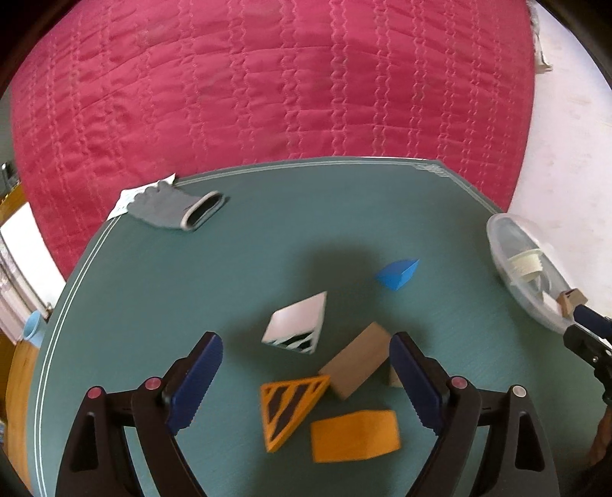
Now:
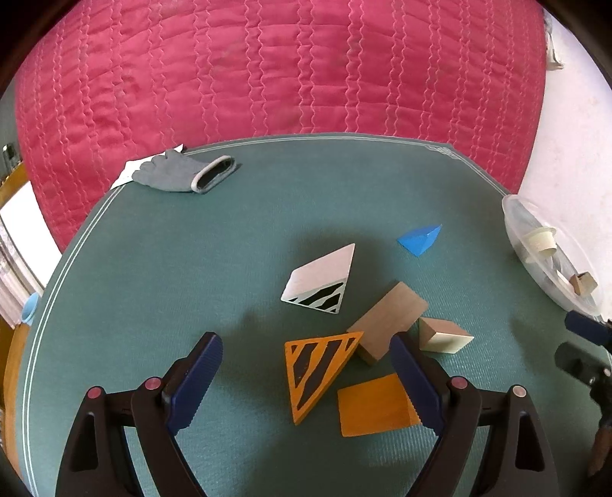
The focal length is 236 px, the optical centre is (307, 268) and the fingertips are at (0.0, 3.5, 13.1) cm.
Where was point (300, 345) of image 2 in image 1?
[273, 387]
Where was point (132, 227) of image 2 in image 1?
[129, 263]
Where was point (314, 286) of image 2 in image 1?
[291, 331]
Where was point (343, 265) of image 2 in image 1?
[316, 312]
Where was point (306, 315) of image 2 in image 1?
[283, 357]
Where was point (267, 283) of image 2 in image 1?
[250, 325]
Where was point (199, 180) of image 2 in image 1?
[188, 217]
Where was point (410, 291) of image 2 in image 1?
[381, 332]
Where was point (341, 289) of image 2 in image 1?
[314, 333]
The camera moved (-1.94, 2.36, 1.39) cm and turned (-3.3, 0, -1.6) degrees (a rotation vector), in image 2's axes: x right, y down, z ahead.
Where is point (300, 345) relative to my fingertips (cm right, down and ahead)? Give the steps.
Same point in image 1: (273, 387)
Lens distortion: too large to triangulate
Depth by eye ≈ 11.4 cm
Right of the camera = (x - centre x) × depth / focal length = (300 - 307) × 11.4 / 236 = -0.3 cm
Down from the camera = (y - centre y) × depth / focal length = (345 - 268) × 11.4 / 236 = 3.7 cm
Offset = (right, down, depth) - fingertips = (-0.3, 3.7, 11.4) - (0.0, 3.5, 13.1) = (-0.3, 0.2, -1.7) cm
Between the fingers? yes
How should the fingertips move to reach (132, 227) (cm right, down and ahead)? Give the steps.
Same point in image 1: (129, 263)
Lens distortion: too large to triangulate
Depth by eye ≈ 22.7 cm
Right of the camera ≈ -21.4 cm
Down from the camera ≈ -5.0 cm
Offset = (right, down, depth) - fingertips = (-21.4, -5.0, 22.7) - (0.0, 3.5, 13.1) = (-21.4, -8.5, 9.6) cm
Between the fingers? no
